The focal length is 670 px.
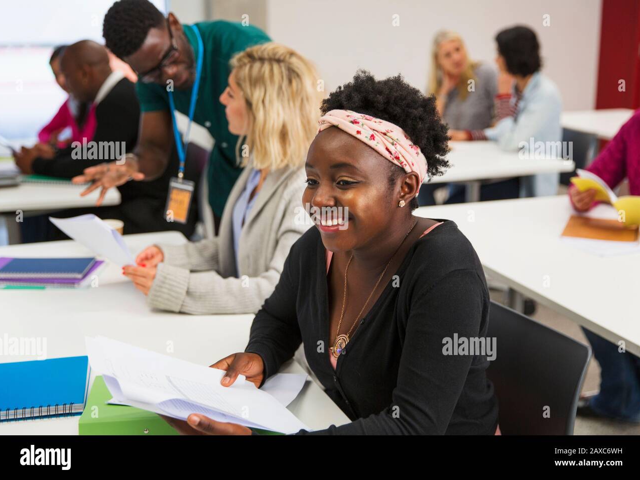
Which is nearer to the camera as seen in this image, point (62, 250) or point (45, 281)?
point (45, 281)

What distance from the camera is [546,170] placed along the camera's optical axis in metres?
3.48

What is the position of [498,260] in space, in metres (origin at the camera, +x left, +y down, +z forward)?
(-0.55, 0.06, 2.06)

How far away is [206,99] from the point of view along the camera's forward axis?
262 cm

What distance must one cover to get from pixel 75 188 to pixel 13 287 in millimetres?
1322

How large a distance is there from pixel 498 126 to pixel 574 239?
2.00 meters

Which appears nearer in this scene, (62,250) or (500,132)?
(62,250)

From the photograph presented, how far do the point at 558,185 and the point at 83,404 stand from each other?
10.6 feet

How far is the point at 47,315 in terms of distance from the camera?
1.81 m

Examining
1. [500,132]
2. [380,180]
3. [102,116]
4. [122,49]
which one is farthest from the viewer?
[500,132]

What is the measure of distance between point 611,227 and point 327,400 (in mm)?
1420

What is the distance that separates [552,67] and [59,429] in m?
6.29

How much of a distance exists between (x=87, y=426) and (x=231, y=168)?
169 centimetres

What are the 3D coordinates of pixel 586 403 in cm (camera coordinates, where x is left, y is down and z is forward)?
(-106, 65, 266)

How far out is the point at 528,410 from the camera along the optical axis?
4.87ft

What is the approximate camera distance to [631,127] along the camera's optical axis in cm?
259

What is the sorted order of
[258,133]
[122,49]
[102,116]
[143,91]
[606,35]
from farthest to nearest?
[606,35]
[102,116]
[143,91]
[122,49]
[258,133]

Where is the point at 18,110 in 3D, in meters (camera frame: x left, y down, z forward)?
(2.47, -1.07, 5.49)

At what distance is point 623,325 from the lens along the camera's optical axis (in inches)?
63.1

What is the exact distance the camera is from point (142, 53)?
226cm

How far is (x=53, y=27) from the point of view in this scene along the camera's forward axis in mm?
5015

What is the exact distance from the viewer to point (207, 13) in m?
5.02

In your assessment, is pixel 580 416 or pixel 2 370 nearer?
pixel 2 370
